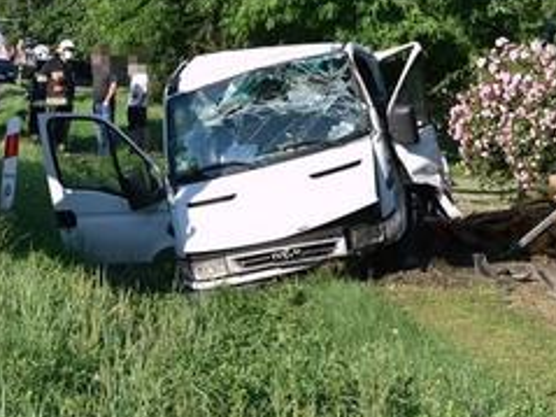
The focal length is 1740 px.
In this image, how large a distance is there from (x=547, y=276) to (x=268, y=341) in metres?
4.51

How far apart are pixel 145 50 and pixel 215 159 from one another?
139 feet

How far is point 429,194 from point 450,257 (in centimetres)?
63

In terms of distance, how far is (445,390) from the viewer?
891 cm

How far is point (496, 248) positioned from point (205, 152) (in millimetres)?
3244

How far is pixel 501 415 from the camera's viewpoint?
7.97 metres

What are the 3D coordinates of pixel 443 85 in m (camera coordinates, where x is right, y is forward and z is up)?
(2.93, 30.94, 2.19)

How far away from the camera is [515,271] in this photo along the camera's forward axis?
48.7ft

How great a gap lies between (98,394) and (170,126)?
693cm

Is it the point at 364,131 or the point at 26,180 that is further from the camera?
the point at 26,180

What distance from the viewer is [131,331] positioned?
33.8 feet

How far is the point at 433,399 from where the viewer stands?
8.65m

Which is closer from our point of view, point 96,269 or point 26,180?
point 96,269

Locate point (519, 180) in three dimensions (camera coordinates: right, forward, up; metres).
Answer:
(2.99, 21.66, 0.35)

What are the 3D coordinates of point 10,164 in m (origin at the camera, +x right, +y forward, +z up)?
(-2.59, 16.81, 0.43)

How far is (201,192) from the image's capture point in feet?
45.2

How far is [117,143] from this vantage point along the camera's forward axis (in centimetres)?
1572

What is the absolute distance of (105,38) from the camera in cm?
5564

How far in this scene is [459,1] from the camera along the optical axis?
34.9 m

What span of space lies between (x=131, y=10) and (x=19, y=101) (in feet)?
29.4
